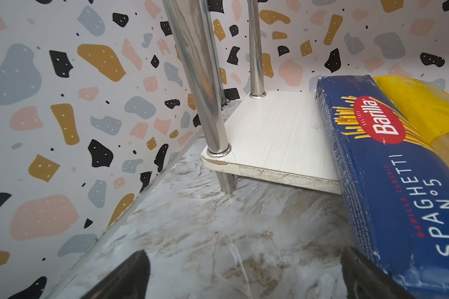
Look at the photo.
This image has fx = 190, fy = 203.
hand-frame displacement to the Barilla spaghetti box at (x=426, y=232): right 9.4 centimeters / up 0.9 centimeters / forward 0.9 centimeters
